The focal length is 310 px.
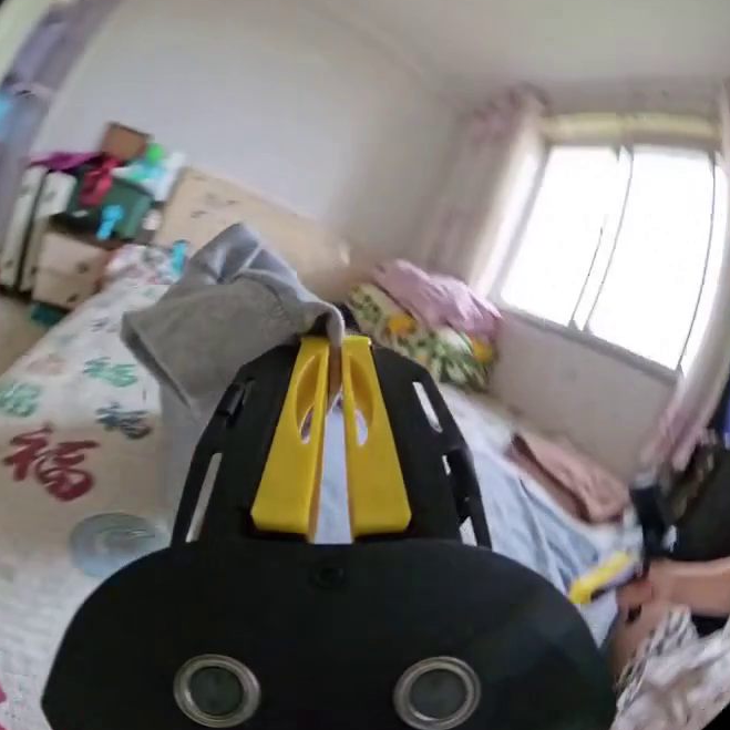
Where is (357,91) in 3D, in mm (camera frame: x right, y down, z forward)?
(-11, -2377, 2065)

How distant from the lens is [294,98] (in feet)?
6.106

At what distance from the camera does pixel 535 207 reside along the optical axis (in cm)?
233.0

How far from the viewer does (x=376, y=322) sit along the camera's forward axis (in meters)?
2.125

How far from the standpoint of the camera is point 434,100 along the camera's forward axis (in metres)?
2.454

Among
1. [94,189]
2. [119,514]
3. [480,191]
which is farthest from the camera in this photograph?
[480,191]

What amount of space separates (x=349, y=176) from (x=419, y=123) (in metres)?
1.027

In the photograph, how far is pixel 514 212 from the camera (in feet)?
7.652

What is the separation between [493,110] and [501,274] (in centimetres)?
179.6

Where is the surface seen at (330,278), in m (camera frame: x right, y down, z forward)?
(-0.292, -0.743, 2.607)

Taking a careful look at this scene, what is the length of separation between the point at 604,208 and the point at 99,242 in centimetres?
350.1

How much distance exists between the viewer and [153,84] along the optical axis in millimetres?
1310

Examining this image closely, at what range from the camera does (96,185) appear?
1220mm

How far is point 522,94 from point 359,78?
62.49 inches

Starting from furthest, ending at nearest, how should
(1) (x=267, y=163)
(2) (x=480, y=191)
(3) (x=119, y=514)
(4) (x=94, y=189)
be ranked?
1. (2) (x=480, y=191)
2. (1) (x=267, y=163)
3. (4) (x=94, y=189)
4. (3) (x=119, y=514)

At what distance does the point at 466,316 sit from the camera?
1.865 m

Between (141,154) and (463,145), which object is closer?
(141,154)

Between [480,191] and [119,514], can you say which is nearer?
[119,514]

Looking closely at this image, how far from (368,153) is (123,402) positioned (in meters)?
2.769

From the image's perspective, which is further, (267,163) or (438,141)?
(438,141)

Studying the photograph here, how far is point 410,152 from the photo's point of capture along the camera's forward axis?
254.0 centimetres

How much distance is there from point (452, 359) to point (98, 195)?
2.406m

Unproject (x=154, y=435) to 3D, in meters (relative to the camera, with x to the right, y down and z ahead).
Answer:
(-0.320, 0.118, 0.407)
